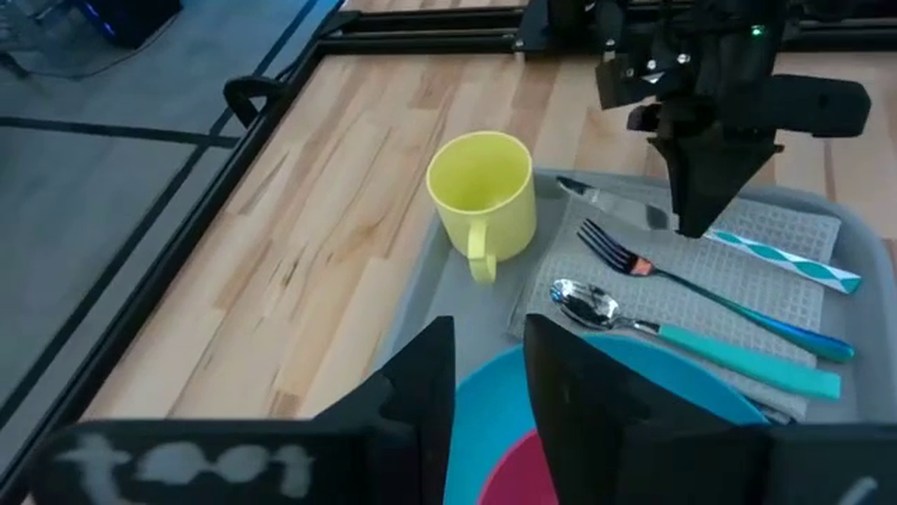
Input: How far ahead of your fingertips is the teal-handled spoon @ x=660, y=331, counting only the way the gripper faces?
A. 10 cm
B. 41 cm
C. 85 cm
D. 20 cm
Output: D.
Input: How far ahead of your fingertips is the fork @ x=659, y=270, counting only the way the gripper faces?
A. 94 cm
B. 12 cm
C. 48 cm
D. 24 cm
Output: D.
Input: How far ahead of your fingertips is the grey cloth @ x=799, y=223, counting only the way the gripper faces?
A. 16 cm
B. 37 cm
C. 24 cm
D. 56 cm
Output: C.
Input: How far ahead of your fingertips is the knife @ x=758, y=251, counting only the way the gripper faces?
A. 11 cm
B. 23 cm
Output: B.
Input: You're trying to reach the grey cloth @ x=799, y=223. Move left or right?
A. right
B. left
Output: A.
Input: Left of the end effector or right of it, where's the teal-handled spoon @ x=660, y=331?
A. right
B. left
Output: A.
Input: Would you say the knife @ x=758, y=251 is left or right of the gripper?
A. left
B. right
Output: B.
